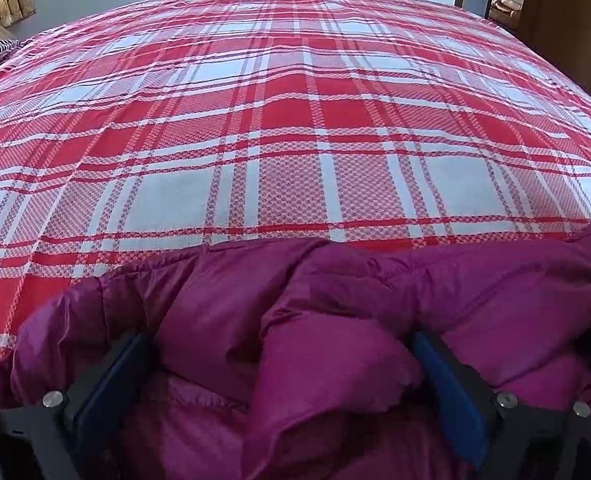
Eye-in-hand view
From the viewpoint of this photo, the bed at x=275, y=122 is 8 inches away.
The segment joining the spot at x=34, y=363 and the purple padded jacket at x=325, y=381 has a length of 4 inches.
The camera sees the purple padded jacket at x=325, y=381 at a depth of 3 inches.
The distance separating the spot at x=191, y=210 and the bed at x=275, y=122 is roughly 3 inches.
Seen from the camera, of the spot at x=202, y=312 and the spot at x=191, y=210 the further one is the spot at x=191, y=210.
Looking through the camera, the spot at x=178, y=127 is about 8 inches away.
The camera is separated from the spot at x=348, y=302 by 4 inches.
